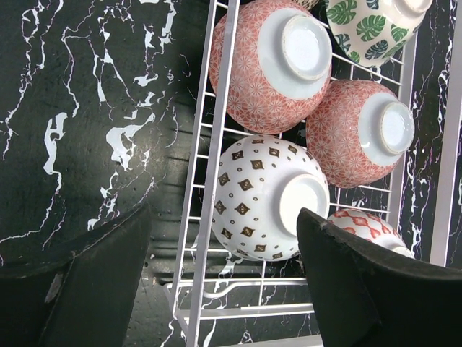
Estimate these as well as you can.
I need to move sideways to line up with the leaf-patterned bowl @ (371, 29), and the move is 14.3 centimetres right.
Along where the gripper points, the separation between its tips and the leaf-patterned bowl @ (371, 29) is 20.6 centimetres.
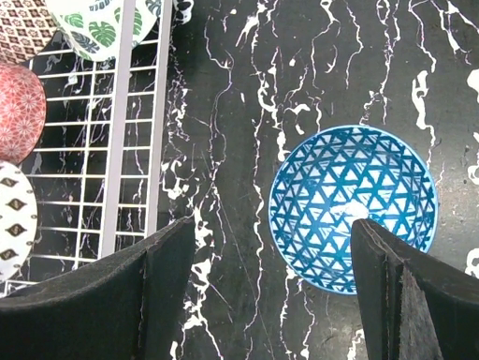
I need to move sideways to line up with the red-patterned bowl @ (18, 93), and the move is 25.4 centimetres left.
Along where the gripper points, the separation between its tips and the red-patterned bowl @ (18, 93) is 21.4 centimetres.
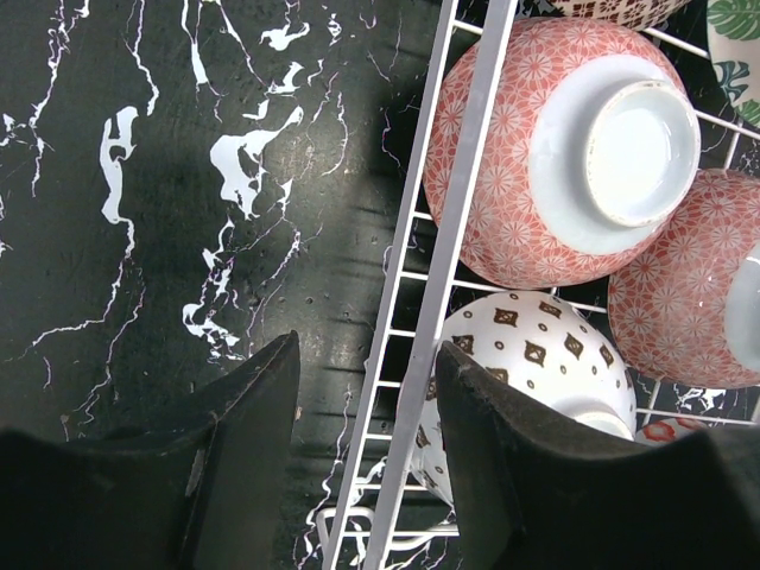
I need to move sideways to line up with the pink bowl @ (684, 303), and the move is 14.1 centimetres right.
Along where the gripper points, the separation between its tips and the leaf-patterned bowl @ (729, 40) is 14.3 centimetres.
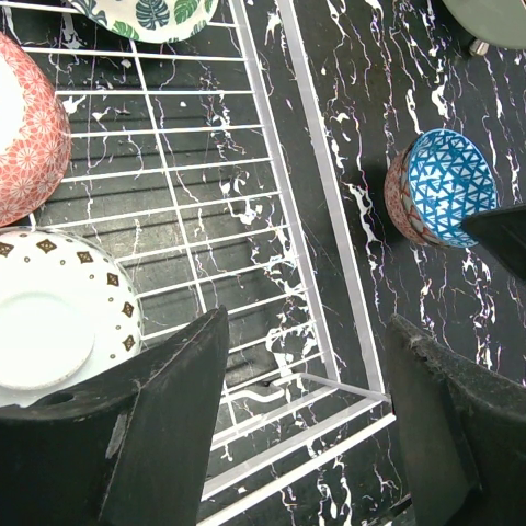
I need to move sideways to line up with the leaf-patterned bowl @ (146, 21), and the move is 10.6 centimetres left.
Along where the gripper points, the separation between its tips and the pink bowl @ (19, 145) is 9.5 centimetres.
